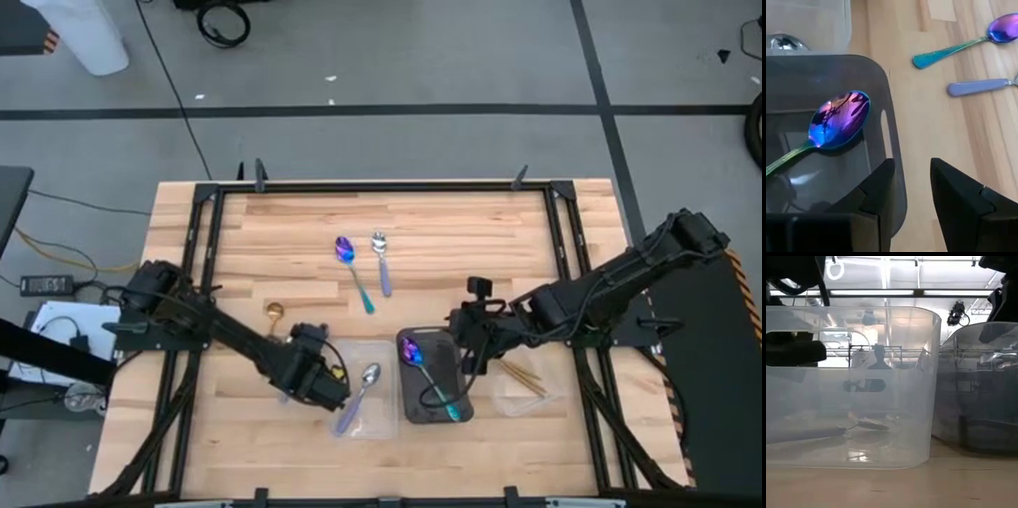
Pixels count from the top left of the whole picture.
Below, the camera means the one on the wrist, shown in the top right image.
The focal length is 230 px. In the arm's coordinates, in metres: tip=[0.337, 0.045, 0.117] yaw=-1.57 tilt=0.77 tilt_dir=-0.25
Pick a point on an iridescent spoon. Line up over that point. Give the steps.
Iridescent spoon: at (839, 120)
Going straight down, the gripper lands at: (874, 193)
Offset right in the picture ≈ -0.040 m
Offset up in the picture ≈ 0.057 m
Picture right, in the arm's axes = (cos(yaw), sin(yaw)) = (cos(-1.57), sin(-1.57)) = (0.001, -1.000)
Picture up, in the arm's axes = (-sin(yaw), cos(yaw)) = (1.000, 0.001)
Move = offset right × picture right + offset up × picture up = -0.040 × (0.001, -1.000) + 0.057 × (1.000, 0.001) = (0.057, 0.040) m
New position = tip + move = (0.337, 0.045) + (0.057, 0.040) = (0.394, 0.085) m
Distance to move = √(0.057² + 0.040²) = 0.070 m
Lined up before moving (within 0.02 m)? 0.070 ≥ 0.02, so no
